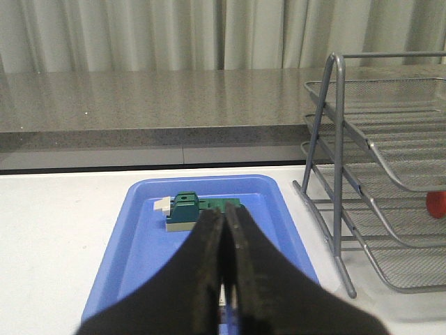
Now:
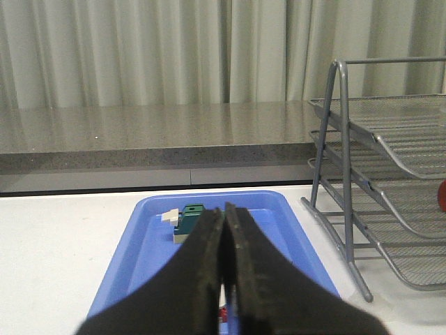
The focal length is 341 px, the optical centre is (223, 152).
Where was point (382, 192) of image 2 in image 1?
[371, 199]
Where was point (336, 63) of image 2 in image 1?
[334, 56]
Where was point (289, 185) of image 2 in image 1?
[281, 166]
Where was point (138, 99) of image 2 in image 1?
[129, 64]
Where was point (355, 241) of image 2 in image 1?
[342, 234]
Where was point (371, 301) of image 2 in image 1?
[354, 297]
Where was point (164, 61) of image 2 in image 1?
[156, 24]
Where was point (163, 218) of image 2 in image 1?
[155, 207]
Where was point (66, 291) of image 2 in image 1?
[61, 283]
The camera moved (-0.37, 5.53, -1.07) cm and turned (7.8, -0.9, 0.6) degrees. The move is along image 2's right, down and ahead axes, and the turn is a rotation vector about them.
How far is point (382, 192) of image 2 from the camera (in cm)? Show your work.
Match in image 1: (371, 199)
Lens distortion: small
With the camera's turn undone = (371, 199) rotated by (-7.8, 0.9, -0.6) degrees = (383, 246)
Parallax in y = 246 - 192 = 54 px
Pixels from centre = 246 - 152 = 94 px
Depth = (focal length × move down - pixels from centre × move ahead) / parallax = (341 × 5.53 - 94 × (-1.07)) / 54 = (1885.73 - (-100.58)) / 54 = 1986.31 / 54 = 36.8 cm
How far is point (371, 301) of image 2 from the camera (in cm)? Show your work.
Match in image 1: (354, 297)
Lens distortion: small
With the camera's turn undone = (354, 297) rotated by (-7.8, 0.9, -0.6) degrees = (372, 355)
Parallax in y = 355 - 301 = 54 px
Pixels from centre = 355 - 152 = 203 px
Depth = (focal length × move down - pixels from centre × move ahead) / parallax = (341 × 5.53 - 203 × (-1.07)) / 54 = (1885.73 - (-217.21)) / 54 = 2102.94 / 54 = 38.9 cm
